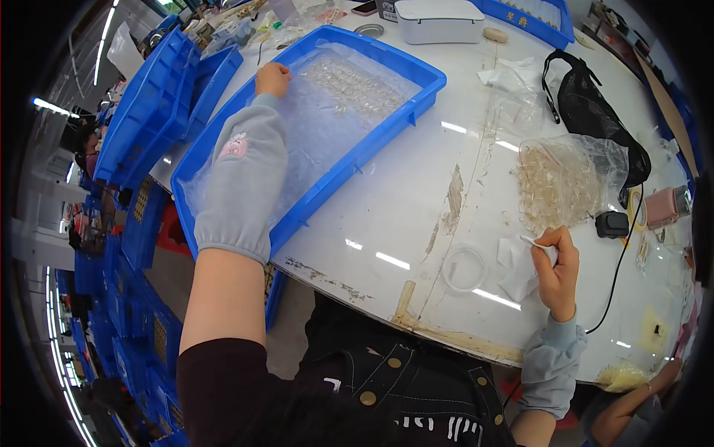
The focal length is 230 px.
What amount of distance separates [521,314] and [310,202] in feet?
1.226

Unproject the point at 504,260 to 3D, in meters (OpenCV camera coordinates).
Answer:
(0.218, 0.047, 0.302)

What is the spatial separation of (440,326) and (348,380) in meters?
0.181

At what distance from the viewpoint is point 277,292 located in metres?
1.100

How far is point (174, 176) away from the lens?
0.412 meters

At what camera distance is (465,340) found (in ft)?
0.987

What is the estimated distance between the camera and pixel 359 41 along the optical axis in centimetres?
36.3

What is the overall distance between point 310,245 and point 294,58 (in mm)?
451

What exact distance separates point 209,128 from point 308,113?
0.843 ft

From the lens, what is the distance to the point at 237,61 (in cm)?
51.8

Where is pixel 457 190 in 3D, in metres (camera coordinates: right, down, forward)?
(0.149, -0.062, 0.335)

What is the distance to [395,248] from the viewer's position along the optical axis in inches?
13.56

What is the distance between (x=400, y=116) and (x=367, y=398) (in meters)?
0.351

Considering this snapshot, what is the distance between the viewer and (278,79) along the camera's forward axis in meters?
0.349

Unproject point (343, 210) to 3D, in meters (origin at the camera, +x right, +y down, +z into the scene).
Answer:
(-0.032, -0.032, 0.374)

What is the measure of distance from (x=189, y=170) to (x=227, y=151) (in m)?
0.325

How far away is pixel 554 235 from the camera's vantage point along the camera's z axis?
208mm

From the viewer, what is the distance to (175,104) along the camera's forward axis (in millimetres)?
364
